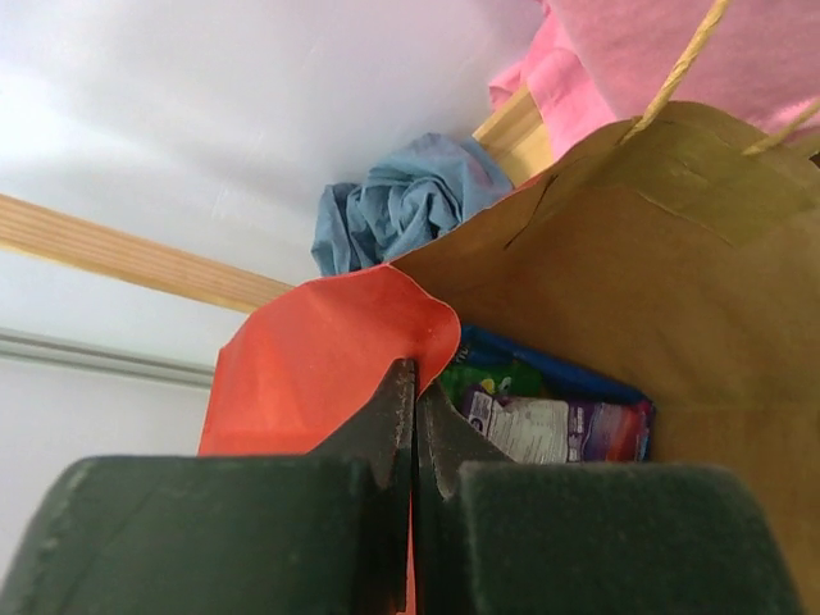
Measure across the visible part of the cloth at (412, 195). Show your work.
True size ~ 22.5 cm
Endpoints: (313, 249), (488, 155)
Apparent size = sqrt((488 - 313)**2 + (249 - 155)**2) = 199 px
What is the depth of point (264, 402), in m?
0.152
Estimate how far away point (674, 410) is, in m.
0.351
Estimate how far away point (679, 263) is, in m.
0.261
